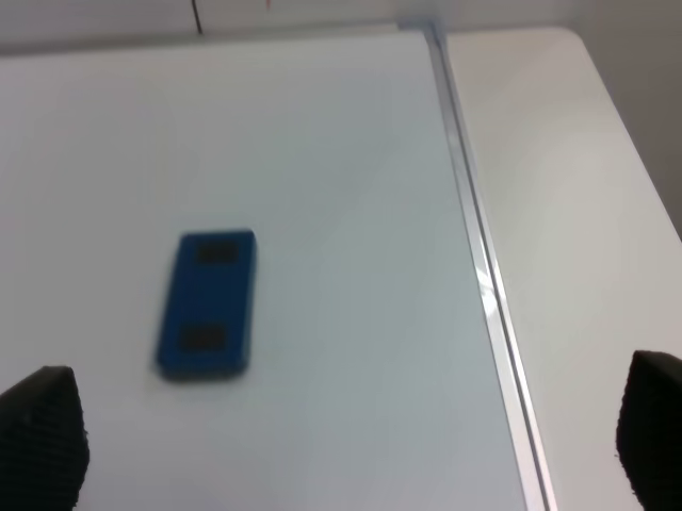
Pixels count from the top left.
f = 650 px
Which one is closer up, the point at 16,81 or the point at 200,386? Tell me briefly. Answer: Looks like the point at 200,386.
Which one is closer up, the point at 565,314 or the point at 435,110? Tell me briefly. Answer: Looks like the point at 565,314.
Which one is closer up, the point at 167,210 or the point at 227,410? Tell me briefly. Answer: Looks like the point at 227,410.
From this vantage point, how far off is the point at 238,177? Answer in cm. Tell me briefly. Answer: Close to 50.6 cm.
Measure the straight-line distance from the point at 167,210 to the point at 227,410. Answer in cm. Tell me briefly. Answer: 17.4 cm
